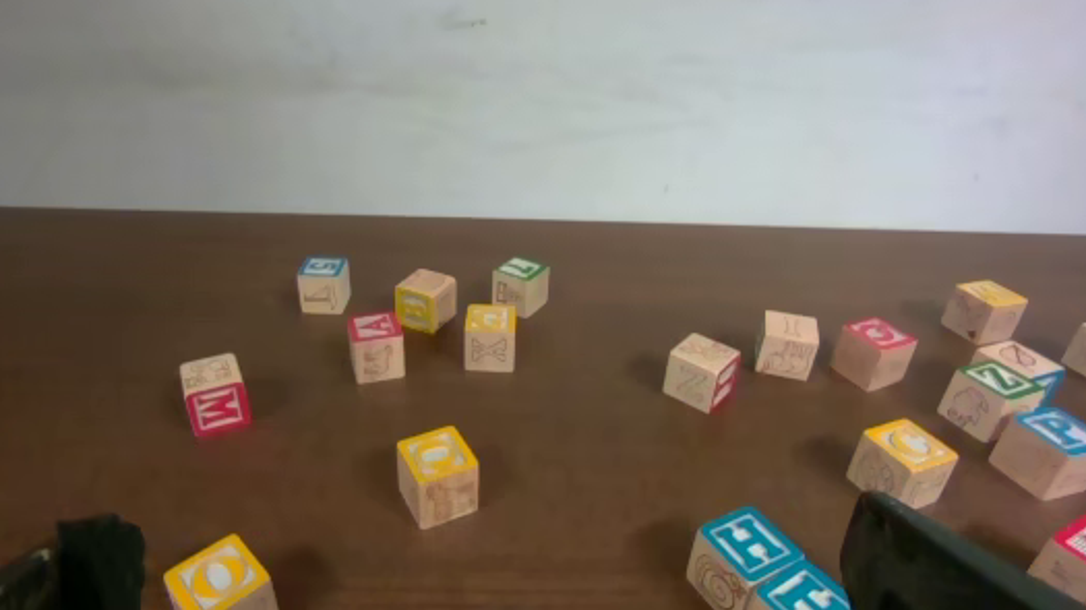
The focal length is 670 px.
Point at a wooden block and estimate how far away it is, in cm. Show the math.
Position in the image: (1053, 451)
Edge pixels: (1026, 489), (1073, 419)
Size in the image = √((1073 - 1026)² + (489 - 419)²) = 84 px
Actual size ≈ 4.2 cm
Distance from the camera = focal length · actual size / size in the image = 670 · 4.2 / 84 = 33.5 cm
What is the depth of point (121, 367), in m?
0.423
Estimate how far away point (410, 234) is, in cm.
59.9
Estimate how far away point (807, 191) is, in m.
0.598
